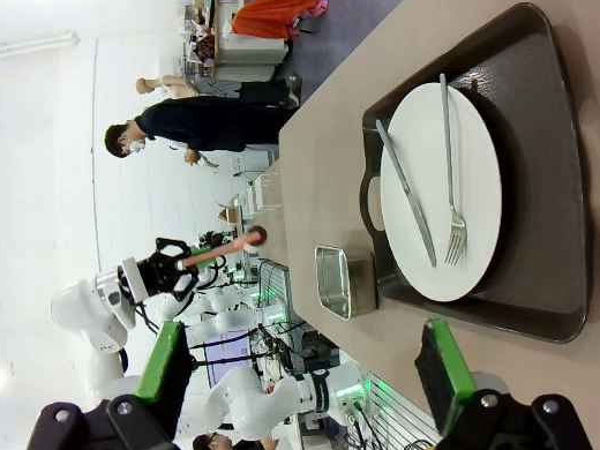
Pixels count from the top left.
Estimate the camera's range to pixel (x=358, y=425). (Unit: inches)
Looks like 44.9 in.
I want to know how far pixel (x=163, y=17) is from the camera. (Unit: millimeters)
Close to 3818 mm.
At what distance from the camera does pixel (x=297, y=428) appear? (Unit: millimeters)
That's 2305 mm.
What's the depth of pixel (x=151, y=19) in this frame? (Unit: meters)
The depth is 3.793 m.
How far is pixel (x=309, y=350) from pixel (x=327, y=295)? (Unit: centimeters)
It's about 148.8 cm.
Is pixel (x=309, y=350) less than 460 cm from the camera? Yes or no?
Yes.
